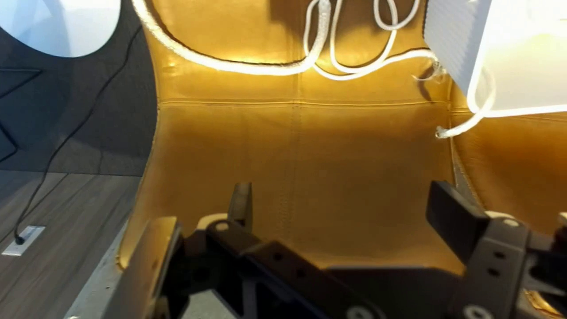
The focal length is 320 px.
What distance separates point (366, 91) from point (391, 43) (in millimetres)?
68

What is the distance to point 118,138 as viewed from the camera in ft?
4.996

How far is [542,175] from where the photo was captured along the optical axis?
15.91 inches

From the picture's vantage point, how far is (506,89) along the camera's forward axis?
31.2 centimetres

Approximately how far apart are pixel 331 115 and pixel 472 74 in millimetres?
215

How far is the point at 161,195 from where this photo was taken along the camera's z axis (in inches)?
15.51

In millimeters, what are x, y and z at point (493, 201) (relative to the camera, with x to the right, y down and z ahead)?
(243, 48, 375)

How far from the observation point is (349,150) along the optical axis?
42.3cm

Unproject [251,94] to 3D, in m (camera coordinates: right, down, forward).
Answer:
(-0.046, -0.096, 0.480)

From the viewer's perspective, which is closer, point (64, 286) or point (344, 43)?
point (344, 43)

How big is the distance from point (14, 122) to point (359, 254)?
185.0cm

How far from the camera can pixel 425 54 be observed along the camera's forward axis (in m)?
0.417

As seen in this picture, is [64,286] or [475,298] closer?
[475,298]

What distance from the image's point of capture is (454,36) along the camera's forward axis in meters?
0.305

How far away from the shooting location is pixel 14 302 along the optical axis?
3.778 ft

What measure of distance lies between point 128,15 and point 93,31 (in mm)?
168

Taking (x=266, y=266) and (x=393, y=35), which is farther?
(x=393, y=35)
